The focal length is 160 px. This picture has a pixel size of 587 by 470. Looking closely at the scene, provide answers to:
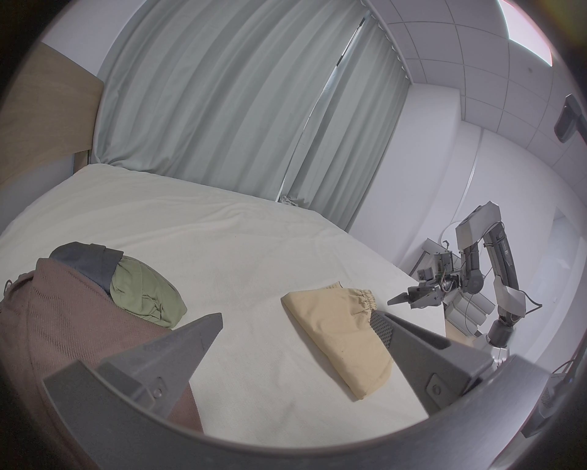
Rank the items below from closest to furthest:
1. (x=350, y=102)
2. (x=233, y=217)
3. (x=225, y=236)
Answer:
(x=225, y=236), (x=233, y=217), (x=350, y=102)

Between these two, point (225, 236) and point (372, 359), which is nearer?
point (372, 359)

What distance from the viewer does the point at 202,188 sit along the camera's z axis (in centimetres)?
86.7

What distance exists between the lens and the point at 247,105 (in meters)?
0.863

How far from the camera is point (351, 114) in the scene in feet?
4.250

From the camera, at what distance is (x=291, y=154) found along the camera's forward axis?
4.134ft

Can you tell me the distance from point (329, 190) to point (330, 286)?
1.486 m

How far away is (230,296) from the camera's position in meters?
0.294

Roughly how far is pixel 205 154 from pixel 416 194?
2399 millimetres

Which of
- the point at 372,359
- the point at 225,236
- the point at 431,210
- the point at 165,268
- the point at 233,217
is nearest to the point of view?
the point at 372,359

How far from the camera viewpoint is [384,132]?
1.698 meters

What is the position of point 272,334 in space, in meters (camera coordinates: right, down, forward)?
(-0.037, 0.177, 0.256)

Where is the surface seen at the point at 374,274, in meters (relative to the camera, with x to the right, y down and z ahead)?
(0.403, 0.194, 0.719)

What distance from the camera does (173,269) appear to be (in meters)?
0.278

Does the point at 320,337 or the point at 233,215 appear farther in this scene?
the point at 233,215

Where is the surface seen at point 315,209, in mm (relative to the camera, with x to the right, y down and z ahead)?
(261, -306, 1837)

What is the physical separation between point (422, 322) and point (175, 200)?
1106mm

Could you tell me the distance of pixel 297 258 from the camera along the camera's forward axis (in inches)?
22.18

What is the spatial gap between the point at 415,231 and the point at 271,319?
92.43 inches

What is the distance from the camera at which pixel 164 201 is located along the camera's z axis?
0.502 m

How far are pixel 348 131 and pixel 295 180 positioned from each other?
801 mm

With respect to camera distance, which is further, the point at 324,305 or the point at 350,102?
the point at 350,102

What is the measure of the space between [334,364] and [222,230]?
1.604 ft
